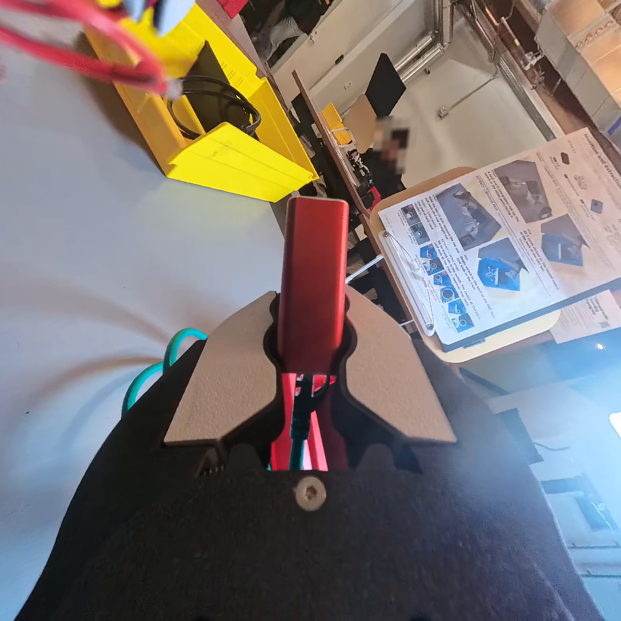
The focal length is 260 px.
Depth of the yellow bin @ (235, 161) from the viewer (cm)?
33.0
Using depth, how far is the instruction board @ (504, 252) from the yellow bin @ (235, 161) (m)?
0.474
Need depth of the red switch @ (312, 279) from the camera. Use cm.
9.0
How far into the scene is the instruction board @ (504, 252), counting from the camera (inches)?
18.6
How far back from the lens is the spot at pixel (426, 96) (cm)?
422.7
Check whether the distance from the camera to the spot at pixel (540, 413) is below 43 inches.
No
